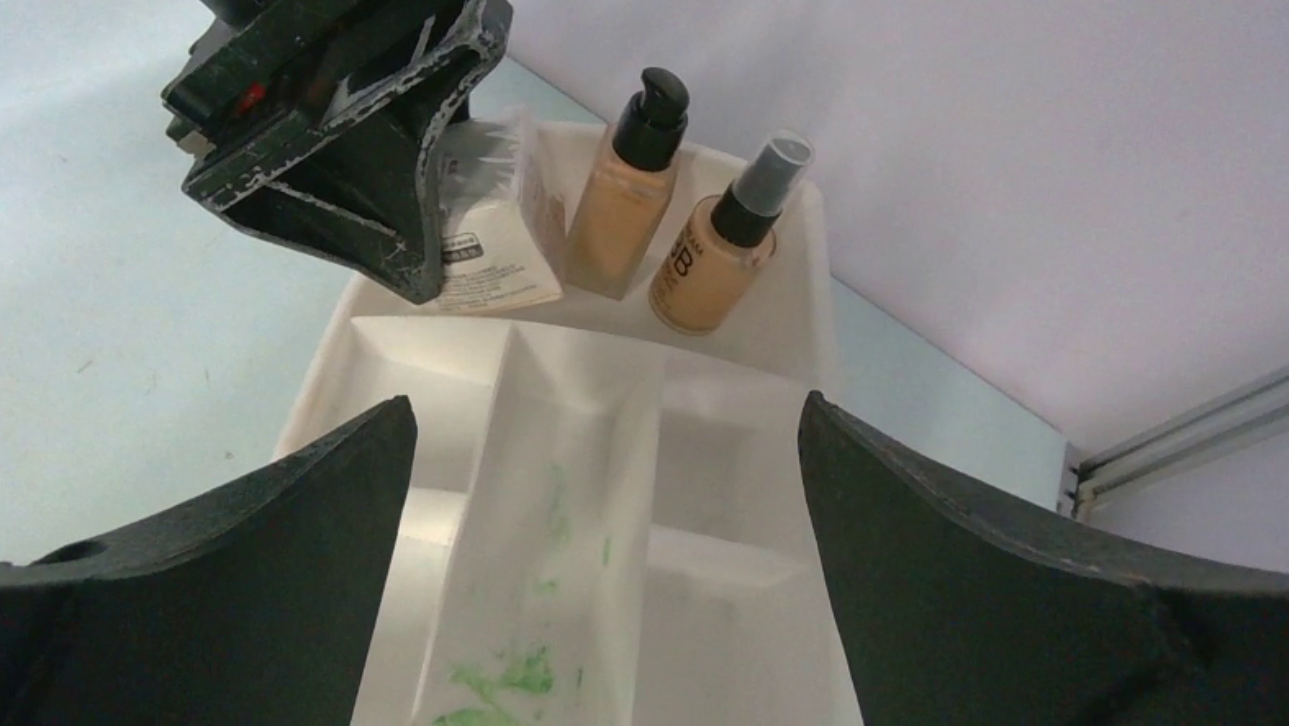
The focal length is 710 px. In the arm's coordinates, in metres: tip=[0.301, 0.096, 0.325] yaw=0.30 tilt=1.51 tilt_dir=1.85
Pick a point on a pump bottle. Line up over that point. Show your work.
Pump bottle: pixel (628, 186)
Going straight down, the gripper lands at: (509, 567)
Offset right in the image ≈ 0.022 m
Offset up in the image ≈ 0.122 m
Image right, in the arm's axes = (cos(yaw), sin(yaw)) = (cos(0.30), sin(0.30)) = (0.955, 0.296)
Image up, in the arm's axes = (-sin(yaw), cos(yaw)) = (-0.296, 0.955)
Move = offset right * image right + offset up * image up = 0.022 * (0.955, 0.296) + 0.122 * (-0.296, 0.955) = (-0.015, 0.123) m
New position = tip + move = (0.301, 0.096) + (-0.015, 0.123) = (0.286, 0.219) m
Length of the move = sqrt((-0.015)^2 + 0.123^2) = 0.124 m
Lined up before moving (within 0.02 m)? 0.124 >= 0.02, so no
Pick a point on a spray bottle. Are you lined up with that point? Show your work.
Spray bottle: pixel (721, 245)
Going straight down, the gripper lands at: (509, 567)
Offset right in the image ≈ 0.063 m
Offset up in the image ≈ 0.112 m
Image right, in the arm's axes = (cos(yaw), sin(yaw)) = (cos(0.30), sin(0.30)) = (0.955, 0.296)
Image up, in the arm's axes = (-sin(yaw), cos(yaw)) = (-0.296, 0.955)
Move = offset right * image right + offset up * image up = 0.063 * (0.955, 0.296) + 0.112 * (-0.296, 0.955) = (0.027, 0.126) m
New position = tip + move = (0.301, 0.096) + (0.027, 0.126) = (0.328, 0.222) m
Length of the move = sqrt(0.027^2 + 0.126^2) = 0.129 m
Lined up (within 0.02 m)? 0.129 >= 0.02, so no
